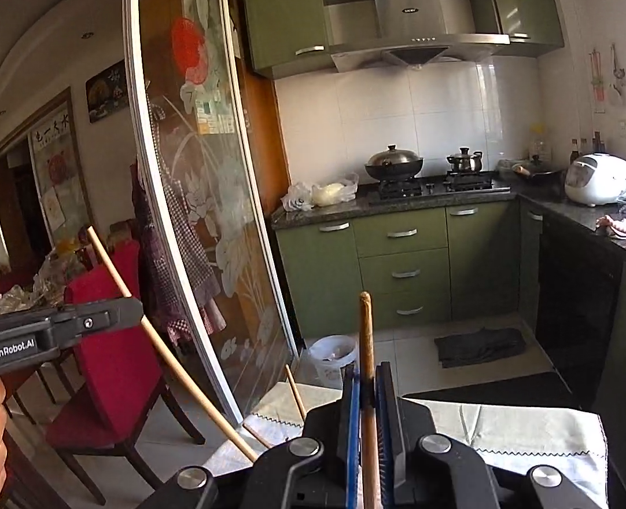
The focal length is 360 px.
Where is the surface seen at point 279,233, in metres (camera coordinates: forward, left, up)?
(1.821, 0.173, 0.107)

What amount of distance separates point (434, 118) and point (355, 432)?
2247 mm

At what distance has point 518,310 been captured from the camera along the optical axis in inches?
69.52

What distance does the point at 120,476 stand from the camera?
4.297 ft

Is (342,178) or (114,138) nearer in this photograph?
(342,178)

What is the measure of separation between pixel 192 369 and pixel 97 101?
216.8 cm

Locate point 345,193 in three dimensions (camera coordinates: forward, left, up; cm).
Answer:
(196.2, -17.3, 33.8)

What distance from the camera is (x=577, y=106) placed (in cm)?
146.7

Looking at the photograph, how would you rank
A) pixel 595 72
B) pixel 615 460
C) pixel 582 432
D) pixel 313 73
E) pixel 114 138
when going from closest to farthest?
pixel 582 432, pixel 615 460, pixel 595 72, pixel 313 73, pixel 114 138

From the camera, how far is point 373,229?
68.76 inches

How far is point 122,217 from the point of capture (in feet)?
8.487

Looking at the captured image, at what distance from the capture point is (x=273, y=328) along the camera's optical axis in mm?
1703

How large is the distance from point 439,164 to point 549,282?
106.4 cm

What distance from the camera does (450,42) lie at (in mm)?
1453

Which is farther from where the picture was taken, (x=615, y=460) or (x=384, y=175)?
(x=384, y=175)

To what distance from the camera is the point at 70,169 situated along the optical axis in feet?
8.204

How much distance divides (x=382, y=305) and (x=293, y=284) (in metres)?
0.494
